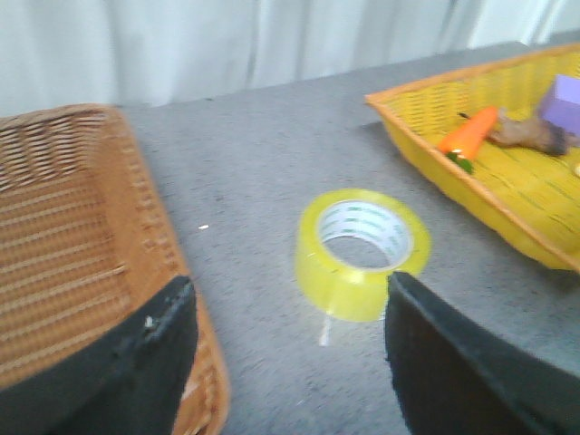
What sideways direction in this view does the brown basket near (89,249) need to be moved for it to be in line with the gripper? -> right
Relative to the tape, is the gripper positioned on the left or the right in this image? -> left
